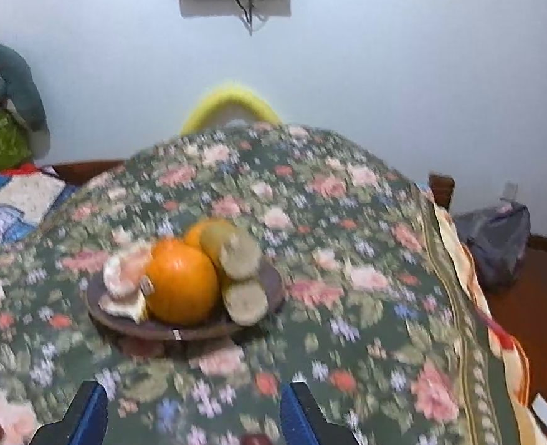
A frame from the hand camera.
Input: How far away from the viewer does pixel column 409, row 322 sit in feet? No need to be exact.
Output: 1 ft
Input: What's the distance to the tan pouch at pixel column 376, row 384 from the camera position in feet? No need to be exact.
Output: not found
Input: What's the depth to pixel column 315, row 93 in feet? No need to be exact.
Output: 5 ft
Input: Give the pixel coordinates of a floral-covered table.
Output: column 358, row 321
Input: Locate a dark round plate and estimate the distance from the camera (feet).
Output: column 103, row 314, 1 ft
